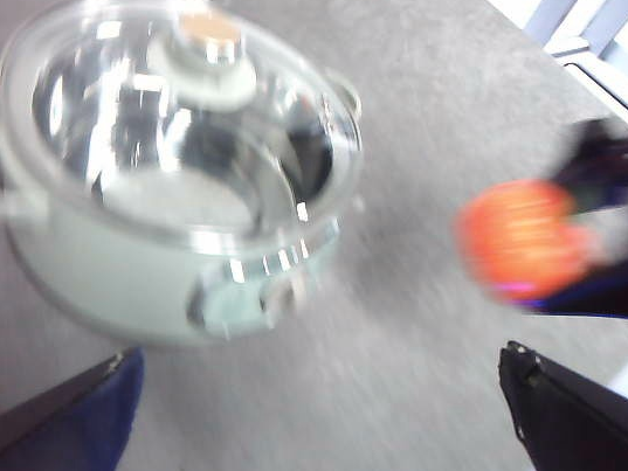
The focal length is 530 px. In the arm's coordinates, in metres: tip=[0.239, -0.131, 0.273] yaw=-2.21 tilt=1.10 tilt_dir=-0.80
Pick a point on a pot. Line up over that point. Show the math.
Pot: at (117, 254)
Going straight down, the gripper lands: below the image
Offset right in the image ~ -0.080 m
Offset up in the image ~ 0.140 m
Image right, in the arm's axes = (cos(yaw), sin(yaw)) = (cos(-2.21), sin(-2.21)) = (-0.597, -0.803)
Image up, in the arm's axes = (-sin(yaw), cos(yaw)) = (0.803, -0.597)
Move = offset right * image right + offset up * image up = -0.080 * (-0.597, -0.803) + 0.140 * (0.803, -0.597) = (0.160, -0.019) m
Goal = tip + move = (0.239, -0.131) + (0.160, -0.019) = (0.399, -0.150) m
Length of the move = sqrt(0.160**2 + (-0.019)**2) = 0.161 m
Lined up to begin with (within 0.02 m)? 0.161 >= 0.02, so no
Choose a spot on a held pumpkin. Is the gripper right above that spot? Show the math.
Held pumpkin: at (523, 241)
Going straight down, the gripper lands: below the image
Offset right in the image ~ 0.130 m
Offset up in the image ~ 0.124 m
Image right, in the arm's axes = (cos(yaw), sin(yaw)) = (cos(-2.21), sin(-2.21)) = (-0.597, -0.803)
Image up, in the arm's axes = (-sin(yaw), cos(yaw)) = (0.803, -0.597)
Move = offset right * image right + offset up * image up = 0.130 * (-0.597, -0.803) + 0.124 * (0.803, -0.597) = (0.022, -0.178) m
Goal = tip + move = (0.239, -0.131) + (0.022, -0.178) = (0.261, -0.309) m
Length of the move = sqrt(0.022**2 + (-0.178)**2) = 0.179 m
Lined up (within 0.02 m)? 0.179 >= 0.02, so no
